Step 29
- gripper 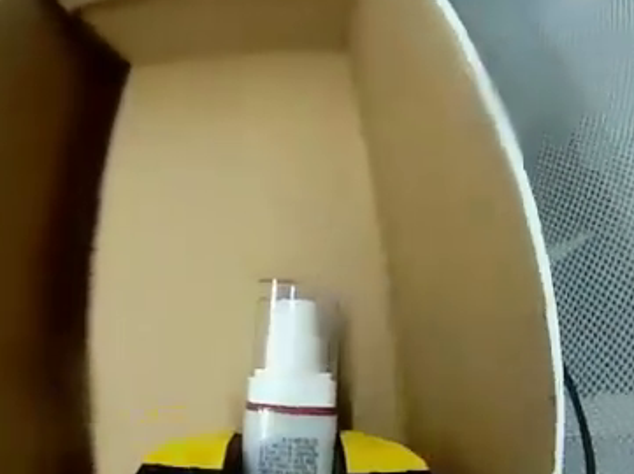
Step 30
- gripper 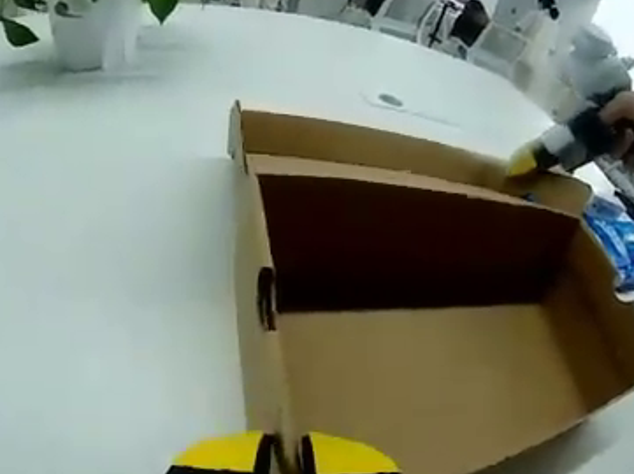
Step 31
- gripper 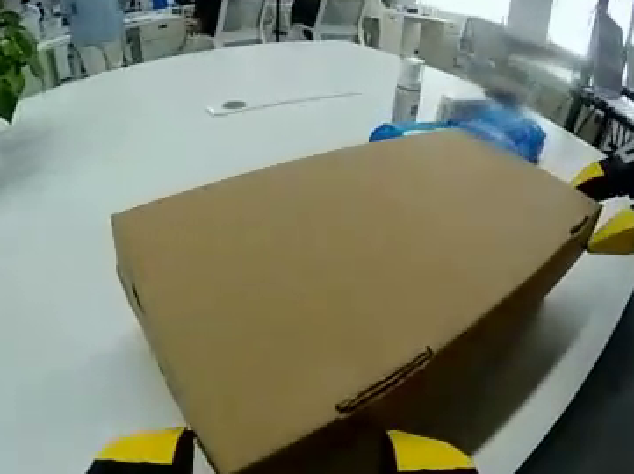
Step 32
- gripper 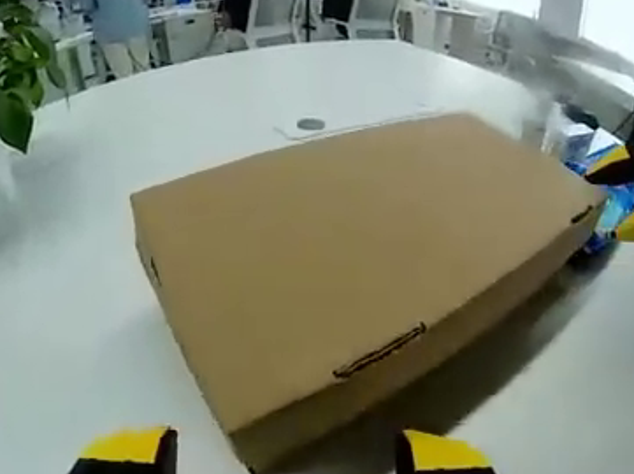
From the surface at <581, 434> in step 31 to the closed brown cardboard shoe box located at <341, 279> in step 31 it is 22.1cm.
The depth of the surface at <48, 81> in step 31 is 221.3cm.
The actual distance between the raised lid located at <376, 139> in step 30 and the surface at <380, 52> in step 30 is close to 57.5cm.
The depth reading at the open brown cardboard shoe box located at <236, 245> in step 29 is 14.4cm.
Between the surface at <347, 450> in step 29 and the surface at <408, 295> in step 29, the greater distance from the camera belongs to the surface at <408, 295> in step 29.
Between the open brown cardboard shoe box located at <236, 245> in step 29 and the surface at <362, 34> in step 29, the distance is 11.2cm.
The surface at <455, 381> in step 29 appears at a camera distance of 8.8cm.
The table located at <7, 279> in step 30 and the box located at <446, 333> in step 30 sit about 31.6cm from each other.
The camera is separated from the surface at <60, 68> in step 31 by 246.6cm.
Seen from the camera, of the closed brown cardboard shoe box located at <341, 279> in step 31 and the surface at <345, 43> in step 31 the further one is the surface at <345, 43> in step 31.
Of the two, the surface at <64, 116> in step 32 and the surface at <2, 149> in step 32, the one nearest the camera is the surface at <2, 149> in step 32.
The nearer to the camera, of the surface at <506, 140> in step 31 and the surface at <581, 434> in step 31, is the surface at <581, 434> in step 31.
